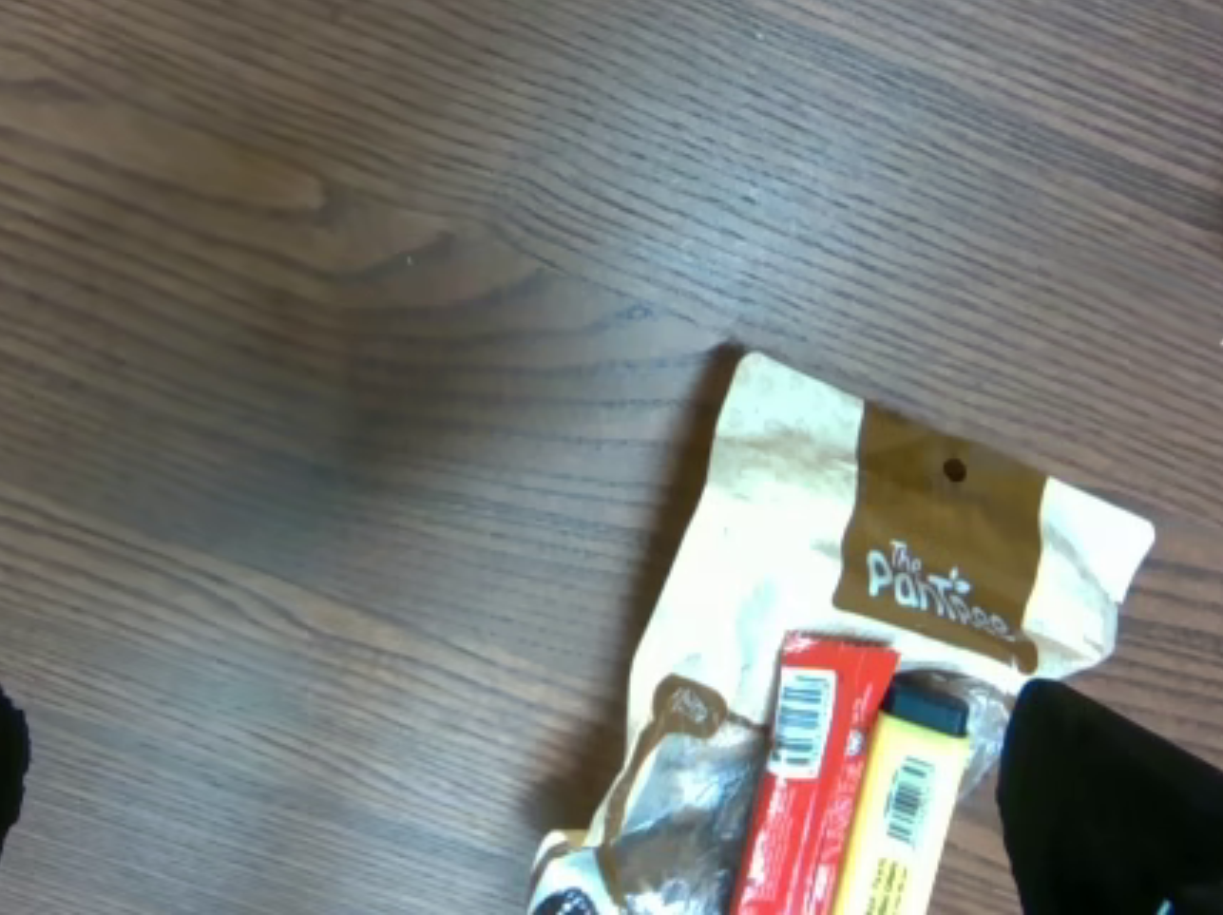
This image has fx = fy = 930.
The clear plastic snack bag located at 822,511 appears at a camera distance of 26.0 centimeters.
